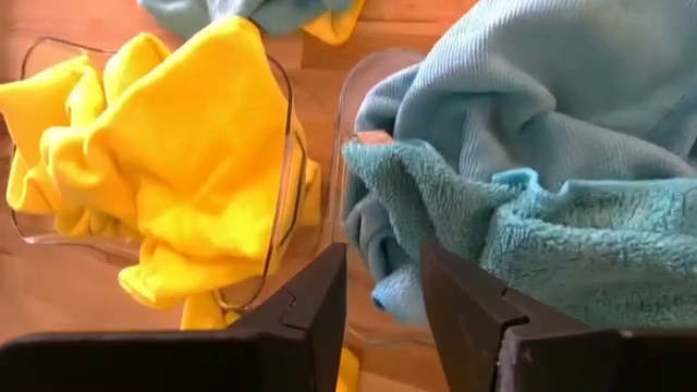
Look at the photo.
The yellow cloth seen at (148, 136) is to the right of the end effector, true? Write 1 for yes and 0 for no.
0
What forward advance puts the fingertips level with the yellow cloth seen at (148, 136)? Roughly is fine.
13 cm.
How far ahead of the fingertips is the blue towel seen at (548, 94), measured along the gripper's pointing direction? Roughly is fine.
9 cm.
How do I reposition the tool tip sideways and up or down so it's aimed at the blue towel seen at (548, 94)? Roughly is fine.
9 cm to the right, 4 cm up.
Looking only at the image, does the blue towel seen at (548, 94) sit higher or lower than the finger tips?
Higher.
